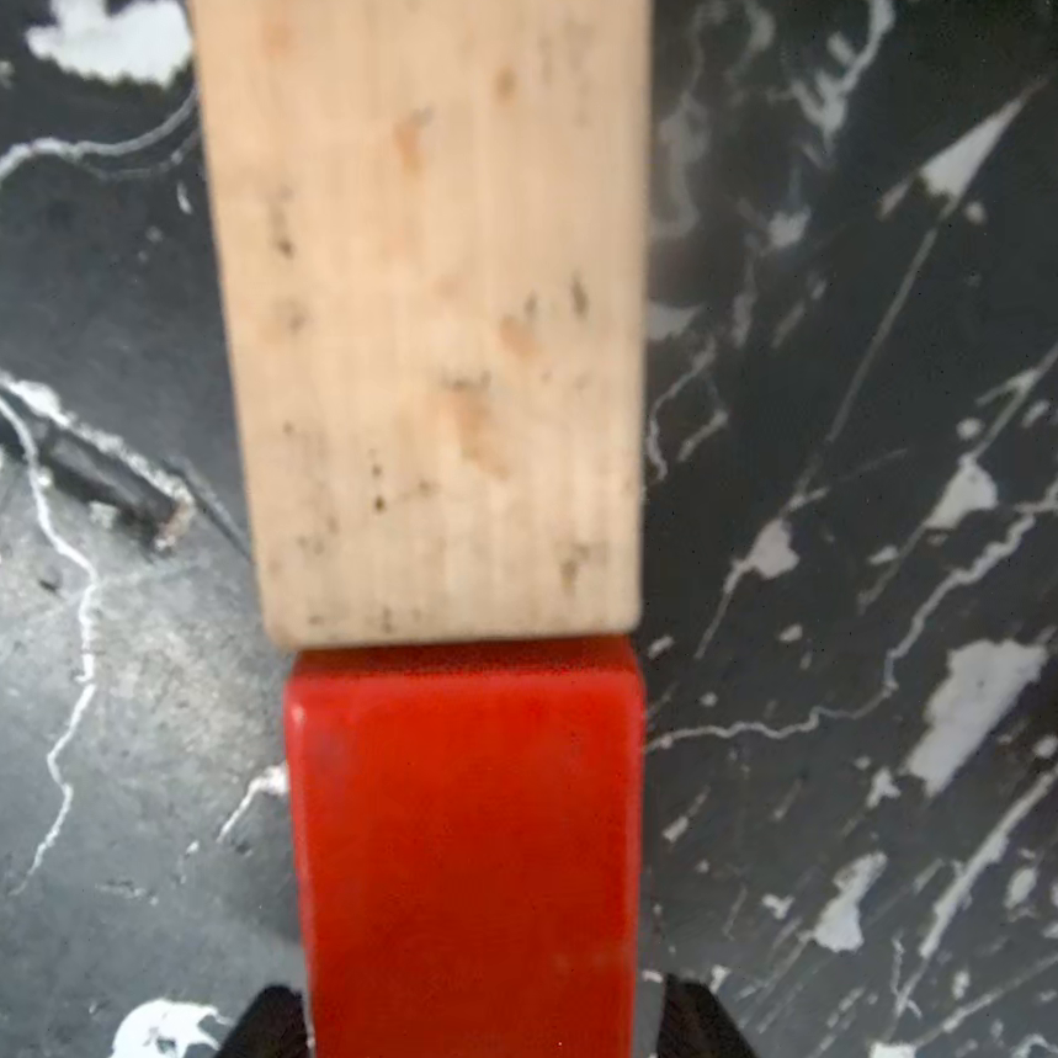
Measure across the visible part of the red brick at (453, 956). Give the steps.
Physical span ~ 2.9 cm
Edge pixels: (307, 964), (634, 947)
Apparent span = sqrt((634 - 307)**2 + (964 - 947)**2) = 327 px
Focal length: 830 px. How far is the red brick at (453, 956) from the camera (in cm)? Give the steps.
Depth = focal length * physical span / apparent span = 830 * 2.9 / 327 = 7.4 cm
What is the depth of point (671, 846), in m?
0.105
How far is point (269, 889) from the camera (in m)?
0.105
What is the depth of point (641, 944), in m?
0.109
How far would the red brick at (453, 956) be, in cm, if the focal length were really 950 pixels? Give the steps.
Depth = focal length * physical span / apparent span = 950 * 2.9 / 327 = 8.4 cm
